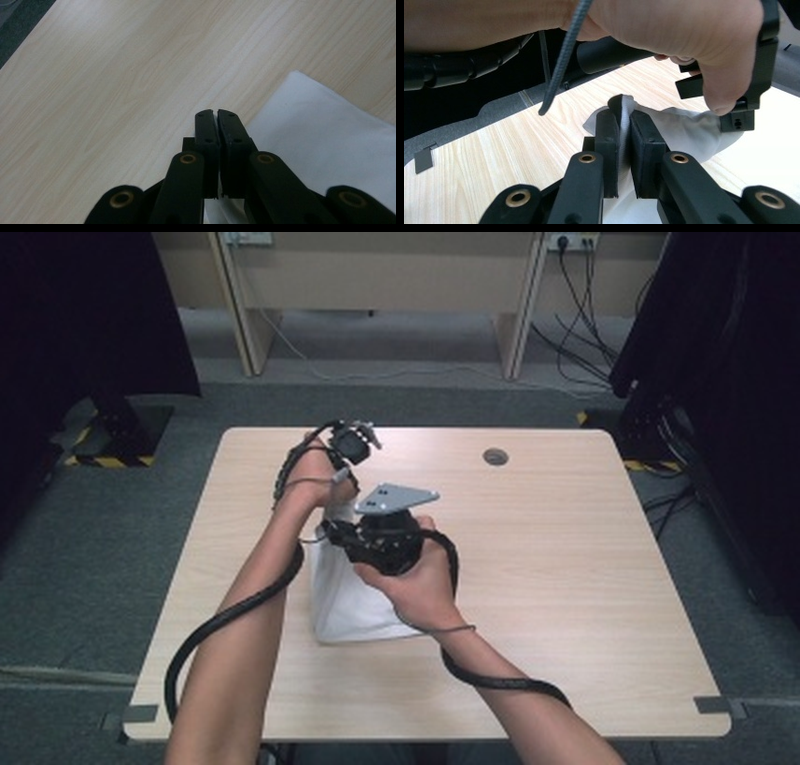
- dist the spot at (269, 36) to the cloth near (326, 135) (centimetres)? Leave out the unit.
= 11.4
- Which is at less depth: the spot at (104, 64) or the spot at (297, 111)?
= spot at (297, 111)
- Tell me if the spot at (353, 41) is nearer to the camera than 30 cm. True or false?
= true
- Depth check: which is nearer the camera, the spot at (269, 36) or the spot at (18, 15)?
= spot at (269, 36)
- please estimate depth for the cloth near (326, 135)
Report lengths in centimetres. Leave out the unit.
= 19.0
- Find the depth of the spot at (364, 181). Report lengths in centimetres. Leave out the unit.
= 18.2
